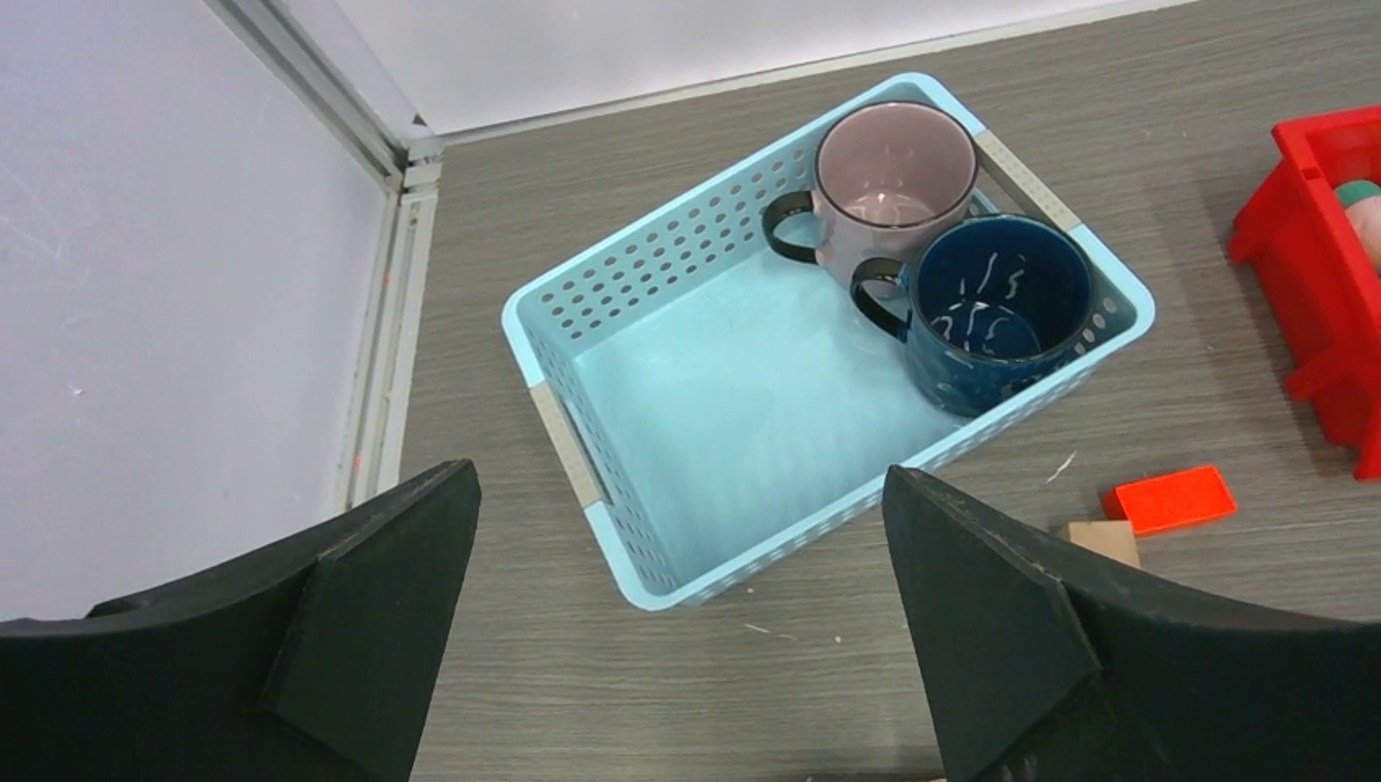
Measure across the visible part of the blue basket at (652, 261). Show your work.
Physical span ≈ 29.7 cm
Opposite edges: (566, 472), (1052, 193)
Span in pixels = sqrt((1052 - 566)^2 + (472 - 193)^2) = 560 px
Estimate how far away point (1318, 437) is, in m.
0.373
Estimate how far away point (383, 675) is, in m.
0.105
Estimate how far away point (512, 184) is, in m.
0.572
